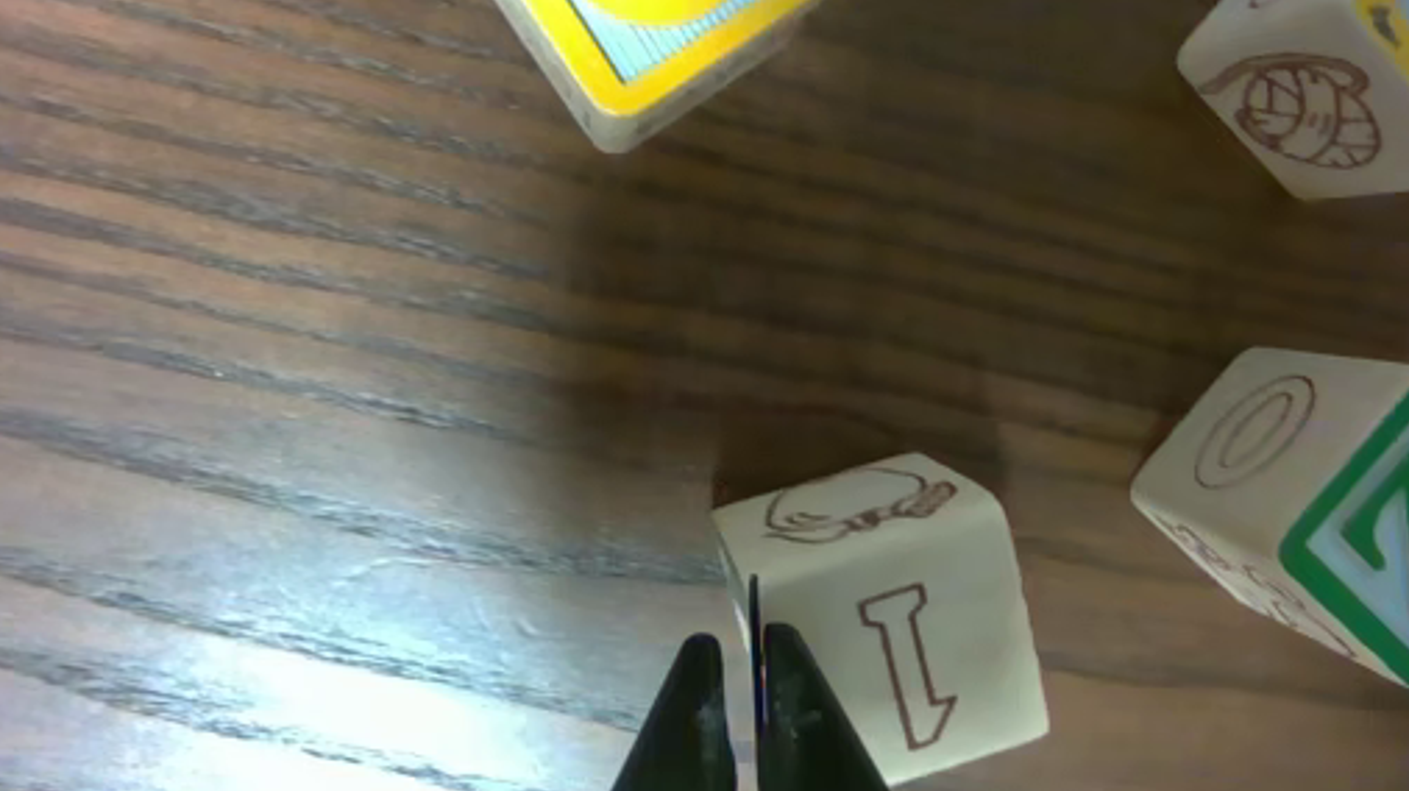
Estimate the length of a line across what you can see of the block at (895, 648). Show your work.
Physical span ~ 3.8 cm
Opposite edges: (844, 472), (931, 768)
Span in pixels = sqrt((931 - 844)**2 + (768 - 472)**2) = 309 px
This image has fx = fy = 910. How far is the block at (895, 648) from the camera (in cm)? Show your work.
Depth = focal length * physical span / span in pixels = 910 * 3.8 / 309 = 11.2 cm
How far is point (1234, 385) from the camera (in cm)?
13.0
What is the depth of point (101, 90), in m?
0.110
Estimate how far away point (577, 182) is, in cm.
11.9
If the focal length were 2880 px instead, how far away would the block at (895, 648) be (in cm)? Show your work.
Depth = focal length * physical span / span in pixels = 2880 * 3.8 / 309 = 35.4 cm
